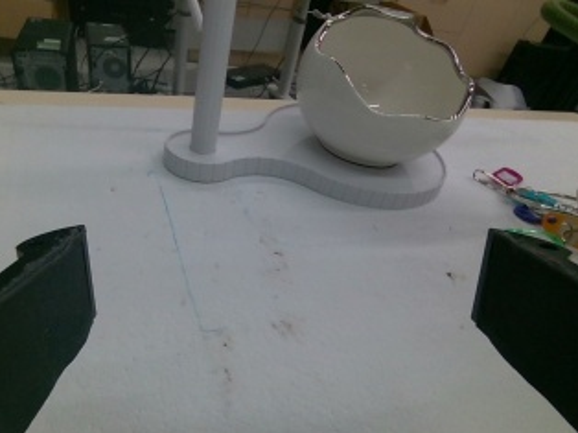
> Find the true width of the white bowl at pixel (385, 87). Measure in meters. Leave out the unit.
0.128
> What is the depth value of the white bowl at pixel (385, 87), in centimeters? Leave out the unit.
36.8
